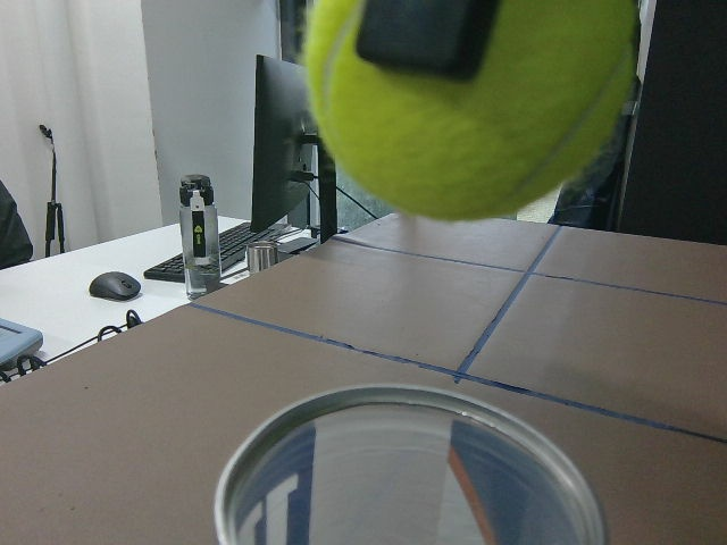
Input: Depth reading at the monitor @ (278, 136)? Tell me briefly.
Output: The depth is 1.056 m.
Input: Camera-to-surface at (97, 82) range? Tell me briefly.
Output: The camera is 2.276 m from the surface at (97, 82).
Input: dist the monitor @ (278, 136) to the surface at (158, 277)? Tell me briefly.
Output: Straight line: 0.406 m.
Input: The surface at (149, 458) is how far from the surface at (97, 82)? Tell me briefly.
Output: About 2.304 m apart.
Input: Camera-to-surface at (158, 277) range? Tell me briefly.
Output: Estimated at 1.150 m.
Input: Based on this photo, what's the distance between the surface at (265, 108) and the surface at (543, 378)? Tell me briefly.
Output: ~0.685 m
Input: How far is the surface at (265, 108) from where the picture was taken? Tell me briefly.
Output: It's 0.966 m away.
